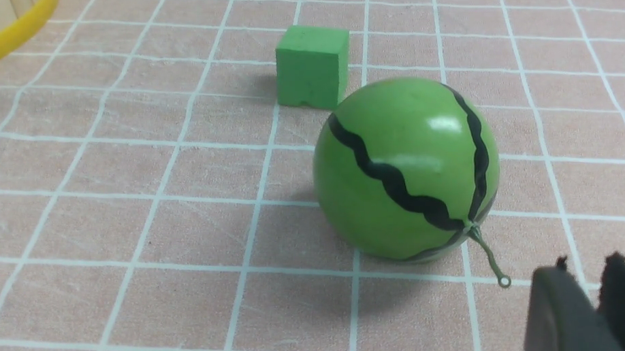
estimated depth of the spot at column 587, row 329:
8.8 centimetres
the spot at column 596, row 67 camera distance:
37.7 centimetres
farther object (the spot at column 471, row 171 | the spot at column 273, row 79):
The spot at column 273, row 79
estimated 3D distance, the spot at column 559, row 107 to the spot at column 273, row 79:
16.9 centimetres
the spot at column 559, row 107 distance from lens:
35.1 centimetres
